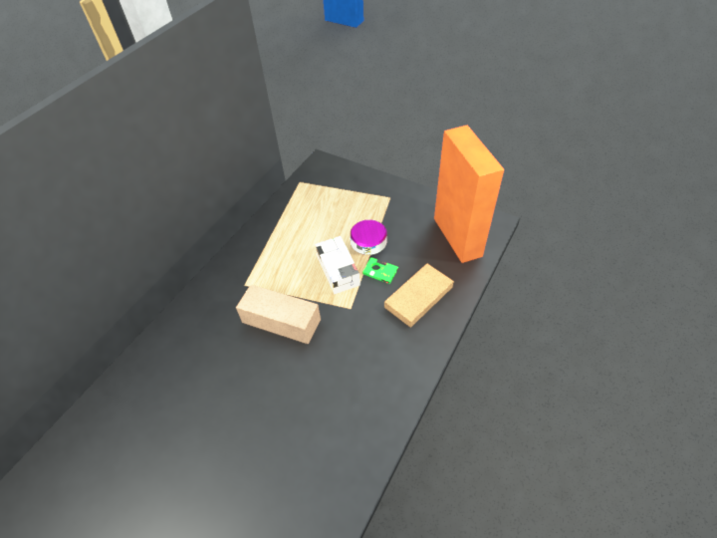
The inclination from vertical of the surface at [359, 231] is 90°.
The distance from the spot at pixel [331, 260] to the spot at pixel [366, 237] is 0.106 metres.
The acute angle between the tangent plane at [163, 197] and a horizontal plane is 90°.
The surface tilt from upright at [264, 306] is 90°.
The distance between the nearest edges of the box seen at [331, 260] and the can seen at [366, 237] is 0.023 metres.
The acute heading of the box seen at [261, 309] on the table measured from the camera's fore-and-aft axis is 66°.
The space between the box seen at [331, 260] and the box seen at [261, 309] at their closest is 0.069 metres.
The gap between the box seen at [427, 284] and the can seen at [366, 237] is 0.108 metres.
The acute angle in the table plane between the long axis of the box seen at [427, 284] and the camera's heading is 47°.
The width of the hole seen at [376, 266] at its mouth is 0.022 metres.
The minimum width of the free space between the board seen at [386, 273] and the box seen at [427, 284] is 0.033 metres.
